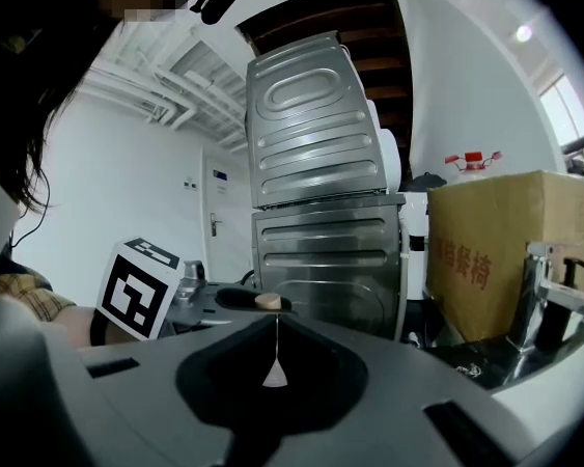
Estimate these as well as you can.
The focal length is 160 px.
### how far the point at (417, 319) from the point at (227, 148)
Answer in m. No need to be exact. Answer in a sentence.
The distance of the point at (417, 319) from the point at (227, 148) is about 3.1 metres.

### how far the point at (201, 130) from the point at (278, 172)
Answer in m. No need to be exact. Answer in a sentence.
The distance of the point at (201, 130) from the point at (278, 172) is about 2.2 metres.

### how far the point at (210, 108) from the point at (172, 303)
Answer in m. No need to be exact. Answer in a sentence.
The distance of the point at (210, 108) from the point at (172, 303) is about 2.4 metres.

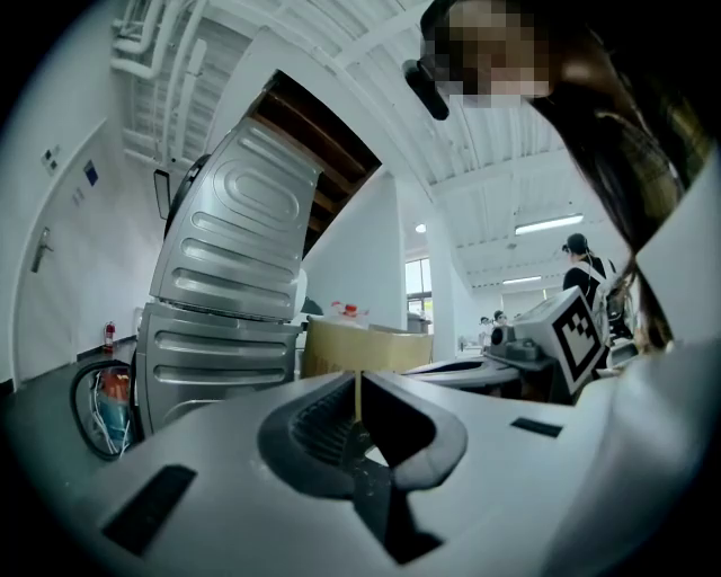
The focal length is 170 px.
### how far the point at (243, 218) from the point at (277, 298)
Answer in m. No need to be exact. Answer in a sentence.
The distance of the point at (243, 218) from the point at (277, 298) is about 0.3 metres.

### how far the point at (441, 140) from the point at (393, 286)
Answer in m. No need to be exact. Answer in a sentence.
The distance of the point at (441, 140) from the point at (393, 286) is about 1.5 metres.

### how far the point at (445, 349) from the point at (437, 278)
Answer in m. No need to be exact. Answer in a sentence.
The distance of the point at (445, 349) from the point at (437, 278) is about 0.8 metres.

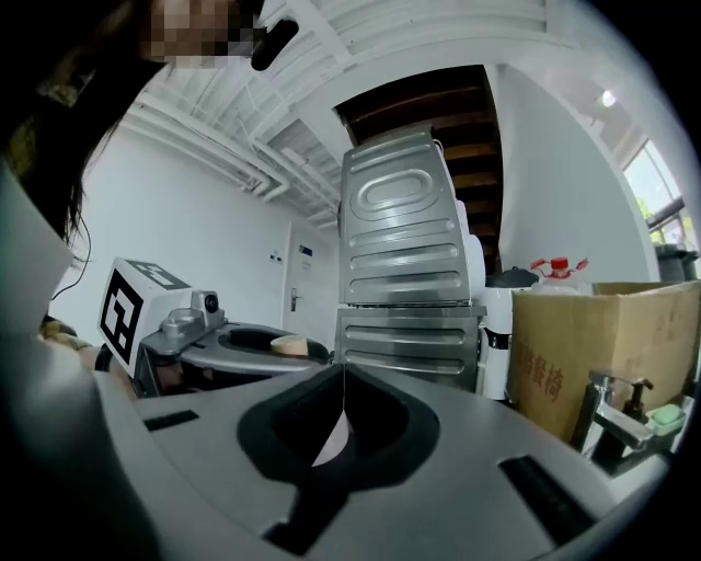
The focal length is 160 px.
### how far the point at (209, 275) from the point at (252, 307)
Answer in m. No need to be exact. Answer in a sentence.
The distance of the point at (209, 275) from the point at (252, 307) is about 0.6 metres.

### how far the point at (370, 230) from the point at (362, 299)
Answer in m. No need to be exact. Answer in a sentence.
The distance of the point at (370, 230) from the point at (362, 299) is about 0.3 metres.

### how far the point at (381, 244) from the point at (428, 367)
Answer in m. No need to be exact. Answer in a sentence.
The distance of the point at (381, 244) from the point at (428, 367) is about 0.4 metres.

